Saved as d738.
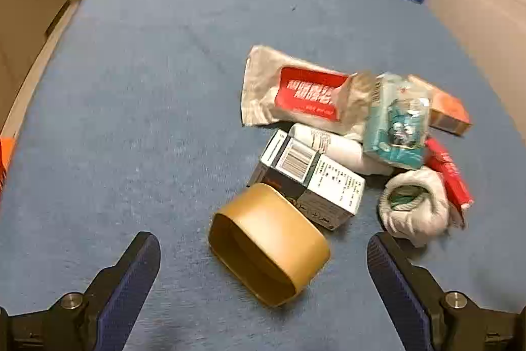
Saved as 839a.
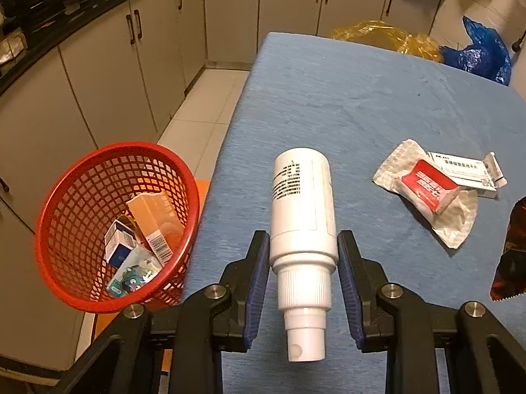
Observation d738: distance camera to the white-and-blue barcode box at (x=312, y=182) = 21.0 cm.
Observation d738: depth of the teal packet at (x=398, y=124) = 24.5 cm.
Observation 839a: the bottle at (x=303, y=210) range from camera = 11.5 cm.
